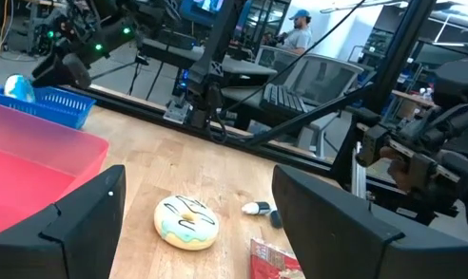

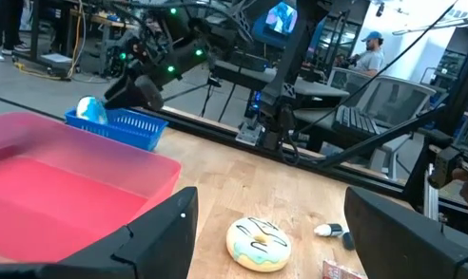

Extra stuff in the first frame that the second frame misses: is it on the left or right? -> right
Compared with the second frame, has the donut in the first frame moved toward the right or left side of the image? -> left
